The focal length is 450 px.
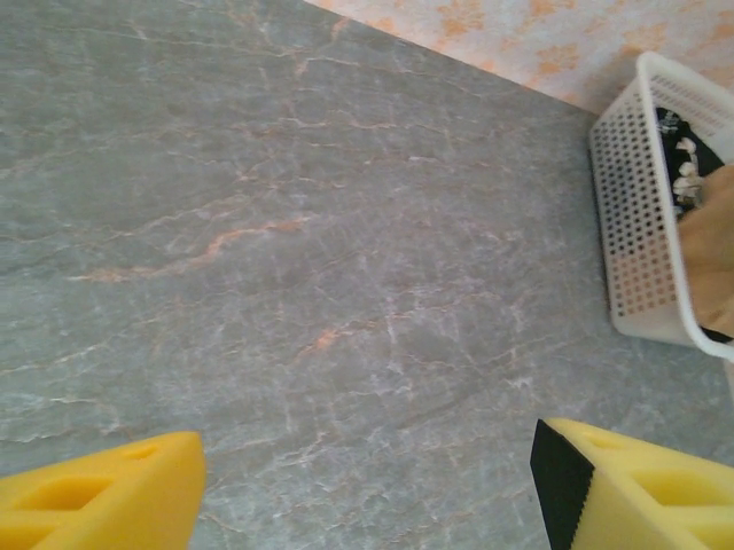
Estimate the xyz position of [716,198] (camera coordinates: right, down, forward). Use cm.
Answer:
(39.6, -8.6, 49.8)

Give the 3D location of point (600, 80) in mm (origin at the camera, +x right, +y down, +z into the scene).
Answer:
(307, -251, 574)

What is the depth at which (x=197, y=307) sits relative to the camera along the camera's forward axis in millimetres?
329

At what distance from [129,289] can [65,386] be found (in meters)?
0.072

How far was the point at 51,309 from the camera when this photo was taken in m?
0.290

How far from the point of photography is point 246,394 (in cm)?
32.6

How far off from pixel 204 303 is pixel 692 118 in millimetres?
647

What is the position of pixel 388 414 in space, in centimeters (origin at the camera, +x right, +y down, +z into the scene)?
(2.2, 11.3, 36.9)

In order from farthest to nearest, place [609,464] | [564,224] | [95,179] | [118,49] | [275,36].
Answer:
[564,224], [275,36], [118,49], [95,179], [609,464]

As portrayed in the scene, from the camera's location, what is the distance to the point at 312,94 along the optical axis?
42.5cm

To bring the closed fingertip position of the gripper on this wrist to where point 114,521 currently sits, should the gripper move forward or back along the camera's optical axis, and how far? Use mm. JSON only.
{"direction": "back", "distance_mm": 30}

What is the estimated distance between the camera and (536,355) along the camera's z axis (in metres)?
0.453

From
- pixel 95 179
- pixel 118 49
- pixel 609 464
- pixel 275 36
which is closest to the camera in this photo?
pixel 609 464

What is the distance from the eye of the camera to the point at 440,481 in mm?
372

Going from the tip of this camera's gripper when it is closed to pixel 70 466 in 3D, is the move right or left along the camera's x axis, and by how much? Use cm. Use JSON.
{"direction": "left", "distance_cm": 5.0}

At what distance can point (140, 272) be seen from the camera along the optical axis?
31.9cm

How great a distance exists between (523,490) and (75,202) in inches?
17.08

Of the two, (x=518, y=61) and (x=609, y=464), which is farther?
(x=518, y=61)

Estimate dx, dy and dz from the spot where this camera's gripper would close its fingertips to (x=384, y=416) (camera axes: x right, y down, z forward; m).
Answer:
(0.018, 0.080, 0.273)

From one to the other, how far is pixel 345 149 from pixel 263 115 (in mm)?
80

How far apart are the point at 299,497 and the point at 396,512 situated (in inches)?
3.16

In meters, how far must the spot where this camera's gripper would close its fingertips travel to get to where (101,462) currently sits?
0.049

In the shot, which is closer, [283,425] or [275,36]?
[283,425]

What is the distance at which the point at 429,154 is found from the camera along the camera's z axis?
466 mm

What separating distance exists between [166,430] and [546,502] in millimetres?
275

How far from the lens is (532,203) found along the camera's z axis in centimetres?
51.3

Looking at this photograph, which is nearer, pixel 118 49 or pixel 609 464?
pixel 609 464
